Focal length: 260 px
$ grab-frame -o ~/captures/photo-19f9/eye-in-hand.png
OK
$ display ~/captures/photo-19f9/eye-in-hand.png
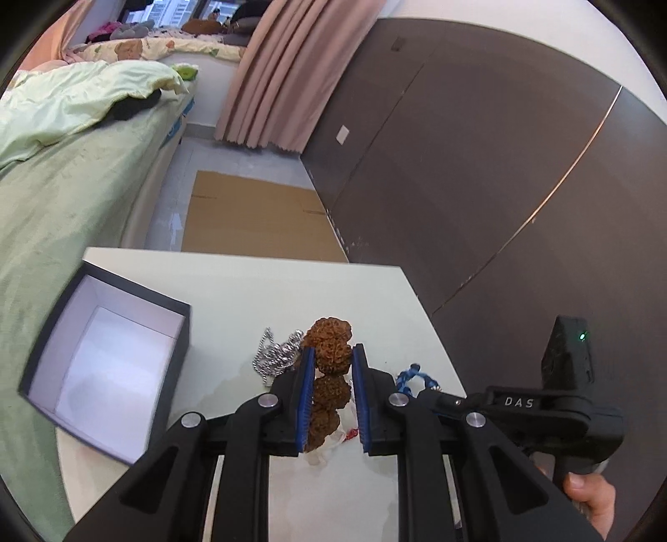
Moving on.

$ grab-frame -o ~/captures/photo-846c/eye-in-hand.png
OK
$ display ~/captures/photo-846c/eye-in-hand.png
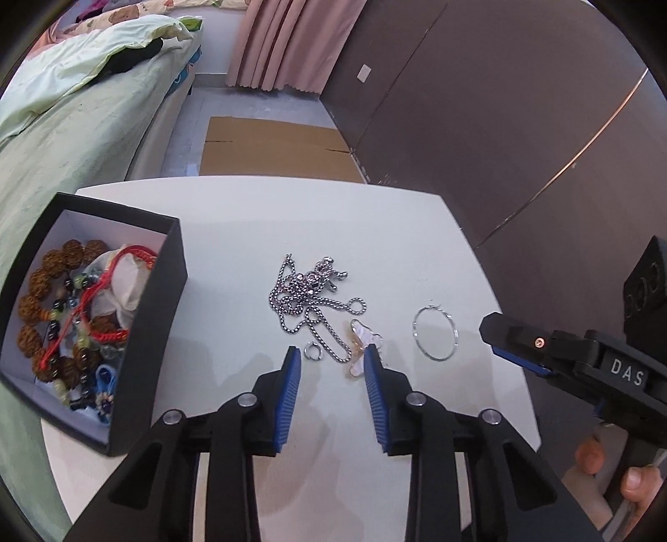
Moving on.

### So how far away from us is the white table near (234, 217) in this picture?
approximately 8 inches

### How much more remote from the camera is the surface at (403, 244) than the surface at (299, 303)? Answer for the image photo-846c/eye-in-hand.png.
approximately 3 inches

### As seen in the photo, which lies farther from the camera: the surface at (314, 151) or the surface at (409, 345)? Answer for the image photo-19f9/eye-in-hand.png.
the surface at (314, 151)

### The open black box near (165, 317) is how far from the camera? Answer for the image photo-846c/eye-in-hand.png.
approximately 5 inches

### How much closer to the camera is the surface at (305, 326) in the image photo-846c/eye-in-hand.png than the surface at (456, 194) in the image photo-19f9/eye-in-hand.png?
20 inches

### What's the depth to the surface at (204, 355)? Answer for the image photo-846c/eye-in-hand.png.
approximately 6 inches

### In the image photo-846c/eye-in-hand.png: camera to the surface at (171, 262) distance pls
approximately 4 inches

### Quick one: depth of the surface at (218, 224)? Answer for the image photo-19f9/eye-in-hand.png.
approximately 37 inches

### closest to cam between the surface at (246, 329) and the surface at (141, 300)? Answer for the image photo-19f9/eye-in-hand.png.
the surface at (141, 300)

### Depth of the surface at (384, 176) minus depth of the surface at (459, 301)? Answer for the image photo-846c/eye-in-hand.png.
approximately 28 inches

